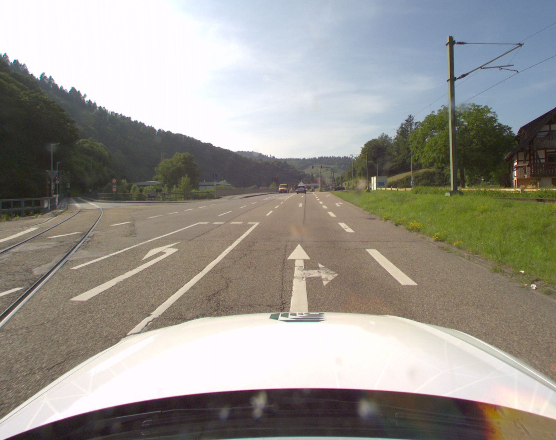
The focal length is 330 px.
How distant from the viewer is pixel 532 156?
32553 millimetres

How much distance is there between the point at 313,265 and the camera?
621 centimetres

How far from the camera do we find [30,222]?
14.4 m

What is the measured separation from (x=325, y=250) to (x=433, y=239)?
3439 millimetres

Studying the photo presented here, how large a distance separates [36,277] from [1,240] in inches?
210

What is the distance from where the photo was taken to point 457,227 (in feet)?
29.8

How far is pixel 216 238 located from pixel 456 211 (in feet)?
27.0

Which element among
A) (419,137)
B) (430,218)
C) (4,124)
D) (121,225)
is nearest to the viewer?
(430,218)

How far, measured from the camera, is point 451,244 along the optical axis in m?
8.03

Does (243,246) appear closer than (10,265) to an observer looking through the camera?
No

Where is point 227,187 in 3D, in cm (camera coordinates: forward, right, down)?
(4824, -713, -474)

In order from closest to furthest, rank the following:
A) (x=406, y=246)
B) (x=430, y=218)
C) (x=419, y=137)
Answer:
(x=406, y=246)
(x=430, y=218)
(x=419, y=137)

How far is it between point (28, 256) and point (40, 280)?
2093 mm

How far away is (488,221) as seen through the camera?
8911 millimetres

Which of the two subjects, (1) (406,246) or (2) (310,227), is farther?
(2) (310,227)

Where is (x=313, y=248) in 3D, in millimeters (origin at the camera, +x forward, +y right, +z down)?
(7921, 868, 645)

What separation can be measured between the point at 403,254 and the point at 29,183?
317 feet

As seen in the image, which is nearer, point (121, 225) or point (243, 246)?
point (243, 246)

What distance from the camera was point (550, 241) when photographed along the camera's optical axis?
21.1 feet

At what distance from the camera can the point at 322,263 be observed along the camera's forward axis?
6.42 metres

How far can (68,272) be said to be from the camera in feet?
19.1

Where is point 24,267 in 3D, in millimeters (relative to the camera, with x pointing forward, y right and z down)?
(6228, -4438, 799)

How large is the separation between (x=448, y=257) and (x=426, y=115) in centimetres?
4674
